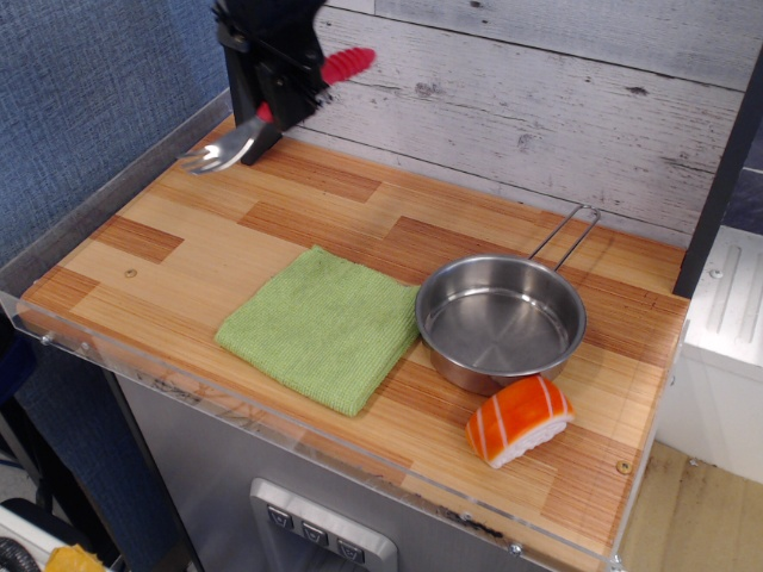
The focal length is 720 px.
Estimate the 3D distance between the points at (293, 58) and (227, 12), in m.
0.06
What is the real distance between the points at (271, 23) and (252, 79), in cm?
5.8
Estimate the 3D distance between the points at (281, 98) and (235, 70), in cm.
4.9
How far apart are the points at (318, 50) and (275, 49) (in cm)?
2.2
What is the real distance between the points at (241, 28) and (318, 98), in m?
0.05
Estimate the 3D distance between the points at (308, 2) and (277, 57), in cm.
3.2
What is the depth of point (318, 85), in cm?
37.1
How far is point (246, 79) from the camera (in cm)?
41.9
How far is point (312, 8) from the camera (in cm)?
37.8
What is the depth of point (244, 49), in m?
0.41
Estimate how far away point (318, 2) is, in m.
0.38
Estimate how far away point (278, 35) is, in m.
0.37
